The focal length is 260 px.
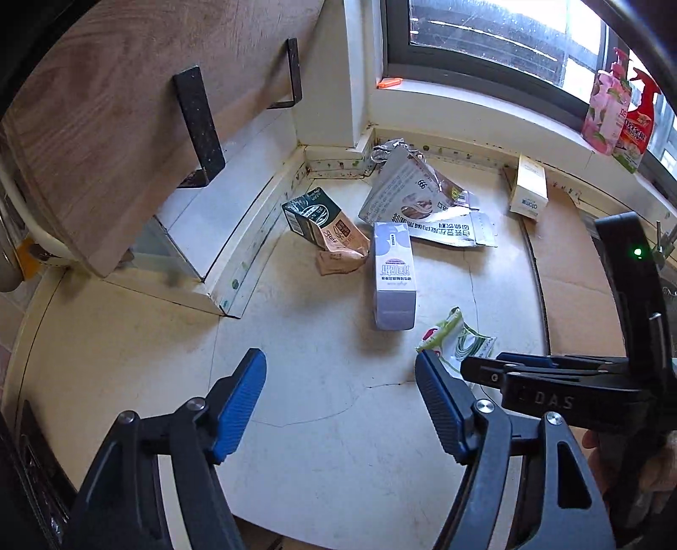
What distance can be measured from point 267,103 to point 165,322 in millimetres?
268

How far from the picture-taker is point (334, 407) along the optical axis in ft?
0.658

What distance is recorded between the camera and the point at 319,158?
0.368 meters

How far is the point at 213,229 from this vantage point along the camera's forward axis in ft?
0.765

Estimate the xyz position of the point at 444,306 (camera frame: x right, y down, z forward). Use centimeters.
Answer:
(10.7, 2.0, 24.3)

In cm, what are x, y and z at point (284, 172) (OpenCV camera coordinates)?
(-7.1, -15.4, 32.7)

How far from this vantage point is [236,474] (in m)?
0.169

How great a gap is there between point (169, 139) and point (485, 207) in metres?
0.377

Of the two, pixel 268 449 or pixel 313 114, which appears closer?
pixel 268 449

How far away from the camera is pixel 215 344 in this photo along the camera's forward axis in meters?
0.239

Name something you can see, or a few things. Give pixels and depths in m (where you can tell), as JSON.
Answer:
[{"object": "pale counter", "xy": [322, 431], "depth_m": 0.189}, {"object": "wooden board", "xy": [106, 126]}, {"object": "wrapper", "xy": [458, 340], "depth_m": 0.217}, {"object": "purple-white carton", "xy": [394, 274], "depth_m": 0.226}]

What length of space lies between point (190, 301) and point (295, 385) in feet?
0.473

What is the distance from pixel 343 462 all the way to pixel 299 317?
140 mm

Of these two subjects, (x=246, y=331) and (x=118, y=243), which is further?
(x=246, y=331)

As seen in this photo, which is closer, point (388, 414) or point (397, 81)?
point (388, 414)

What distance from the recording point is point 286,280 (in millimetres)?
275

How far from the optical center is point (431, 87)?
349 millimetres

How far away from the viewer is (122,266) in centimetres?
25.2
